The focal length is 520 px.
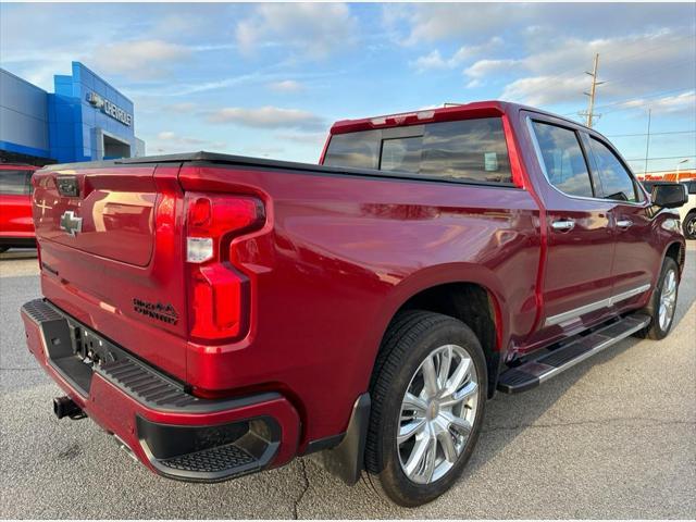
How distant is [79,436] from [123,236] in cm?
160

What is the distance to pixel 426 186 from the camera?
229 centimetres

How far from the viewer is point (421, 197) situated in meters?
2.23

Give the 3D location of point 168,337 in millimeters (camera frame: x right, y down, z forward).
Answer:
(-627, 267, 1805)

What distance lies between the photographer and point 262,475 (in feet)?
8.52

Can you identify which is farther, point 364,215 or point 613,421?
point 613,421

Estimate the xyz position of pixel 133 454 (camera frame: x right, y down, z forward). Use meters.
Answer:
(-0.76, 0.68, 1.83)

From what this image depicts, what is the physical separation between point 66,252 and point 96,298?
382mm

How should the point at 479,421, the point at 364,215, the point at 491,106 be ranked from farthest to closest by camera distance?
the point at 491,106
the point at 479,421
the point at 364,215

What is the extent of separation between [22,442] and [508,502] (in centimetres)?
258

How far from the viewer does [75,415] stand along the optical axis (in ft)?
8.03

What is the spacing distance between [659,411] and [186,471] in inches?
125

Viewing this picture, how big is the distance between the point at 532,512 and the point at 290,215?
177 cm

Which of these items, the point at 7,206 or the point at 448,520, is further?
the point at 7,206

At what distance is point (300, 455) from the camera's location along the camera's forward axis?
1953 millimetres

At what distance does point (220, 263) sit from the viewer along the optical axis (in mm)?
1650

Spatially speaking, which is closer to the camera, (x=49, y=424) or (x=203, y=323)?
(x=203, y=323)

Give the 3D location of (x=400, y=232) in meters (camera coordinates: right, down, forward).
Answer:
(0.22, -0.12, 2.12)

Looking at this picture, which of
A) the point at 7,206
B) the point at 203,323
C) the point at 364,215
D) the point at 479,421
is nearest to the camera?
the point at 203,323

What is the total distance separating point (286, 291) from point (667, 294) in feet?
15.9

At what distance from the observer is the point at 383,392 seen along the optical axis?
2.12m

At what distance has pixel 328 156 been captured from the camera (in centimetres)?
432

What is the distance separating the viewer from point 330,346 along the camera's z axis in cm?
189
